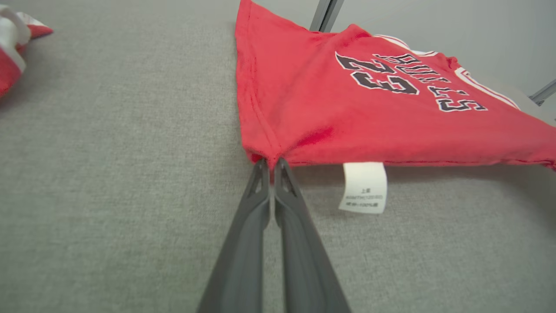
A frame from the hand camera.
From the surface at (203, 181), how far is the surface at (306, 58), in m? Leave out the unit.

0.194

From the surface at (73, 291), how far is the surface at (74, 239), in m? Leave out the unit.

0.025

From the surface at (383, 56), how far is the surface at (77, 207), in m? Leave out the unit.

0.381

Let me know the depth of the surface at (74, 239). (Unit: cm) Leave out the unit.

10.8

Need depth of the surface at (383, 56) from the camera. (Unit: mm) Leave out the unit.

317

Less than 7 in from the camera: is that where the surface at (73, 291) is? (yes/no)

Yes.

